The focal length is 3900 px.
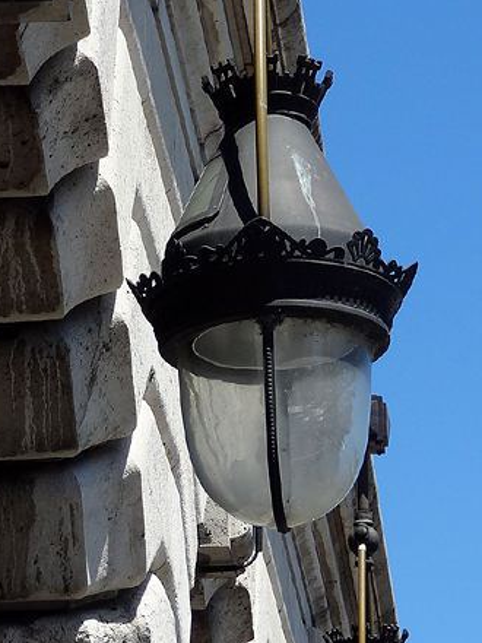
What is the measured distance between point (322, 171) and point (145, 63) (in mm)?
4110

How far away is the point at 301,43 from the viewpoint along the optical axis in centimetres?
1528

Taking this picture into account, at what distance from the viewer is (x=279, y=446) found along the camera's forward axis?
7691 millimetres

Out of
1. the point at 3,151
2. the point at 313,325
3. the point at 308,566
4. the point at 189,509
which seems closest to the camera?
the point at 313,325

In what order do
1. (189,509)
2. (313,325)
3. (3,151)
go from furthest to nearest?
(189,509) > (3,151) > (313,325)

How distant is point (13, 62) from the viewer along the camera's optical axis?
33.7 feet

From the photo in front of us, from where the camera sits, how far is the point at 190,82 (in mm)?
14251

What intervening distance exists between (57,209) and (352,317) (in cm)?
308

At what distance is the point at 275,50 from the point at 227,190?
177 cm

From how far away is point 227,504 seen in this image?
26.1ft

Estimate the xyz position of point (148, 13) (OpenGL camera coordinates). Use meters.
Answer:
(-0.30, 1.00, -12.69)

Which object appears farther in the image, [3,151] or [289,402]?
[3,151]

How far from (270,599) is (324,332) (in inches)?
430

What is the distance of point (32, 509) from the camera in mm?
10888

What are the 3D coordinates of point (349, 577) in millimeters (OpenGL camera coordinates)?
(678, -1597, -24278)

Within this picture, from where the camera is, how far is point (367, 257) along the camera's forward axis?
7887 millimetres

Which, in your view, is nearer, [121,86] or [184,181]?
[121,86]

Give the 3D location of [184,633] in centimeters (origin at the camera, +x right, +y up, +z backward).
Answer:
(-18, -98, -1219)

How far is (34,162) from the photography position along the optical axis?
10573 mm

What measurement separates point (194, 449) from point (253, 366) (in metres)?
0.35

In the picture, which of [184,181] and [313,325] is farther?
[184,181]

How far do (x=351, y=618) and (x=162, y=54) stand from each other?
11734mm

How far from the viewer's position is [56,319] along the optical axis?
10880mm
